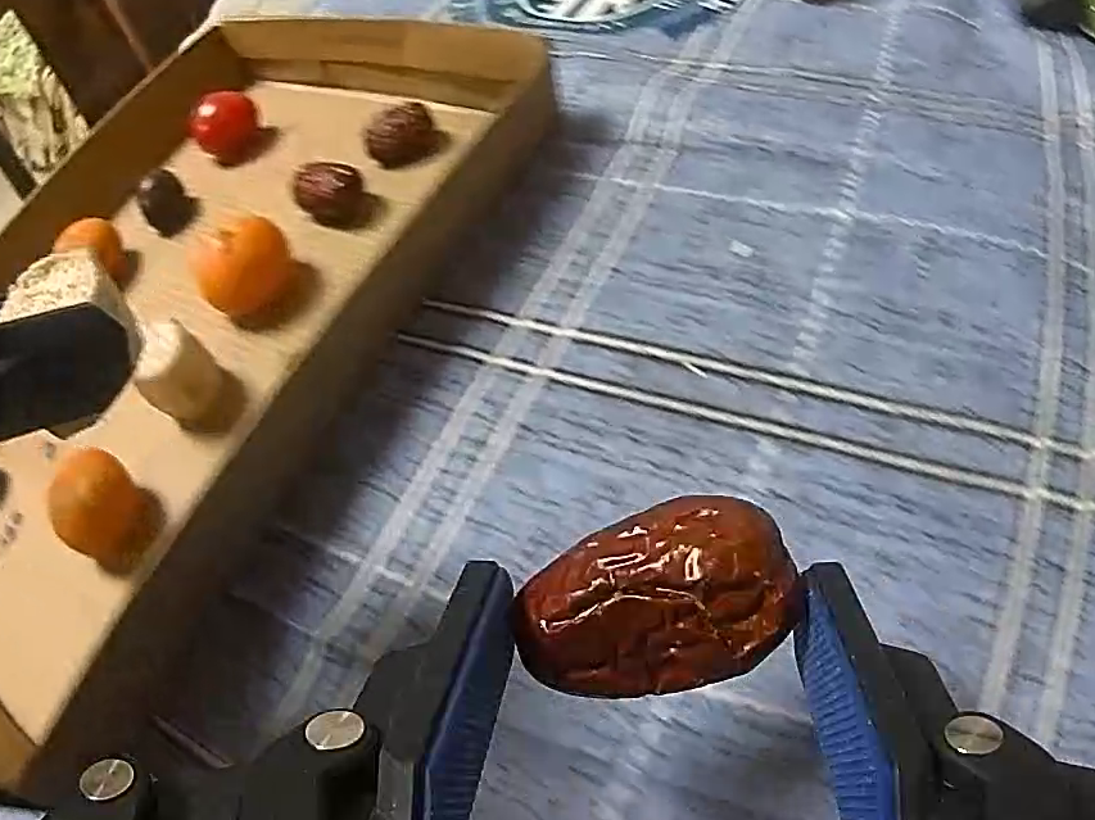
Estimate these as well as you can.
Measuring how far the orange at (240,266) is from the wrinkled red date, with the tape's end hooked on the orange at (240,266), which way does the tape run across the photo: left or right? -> right
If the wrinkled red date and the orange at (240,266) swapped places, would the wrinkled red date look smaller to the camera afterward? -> yes
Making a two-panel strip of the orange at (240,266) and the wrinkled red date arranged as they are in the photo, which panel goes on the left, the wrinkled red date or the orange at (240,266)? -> the orange
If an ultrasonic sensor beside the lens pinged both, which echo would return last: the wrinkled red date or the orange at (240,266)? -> the orange
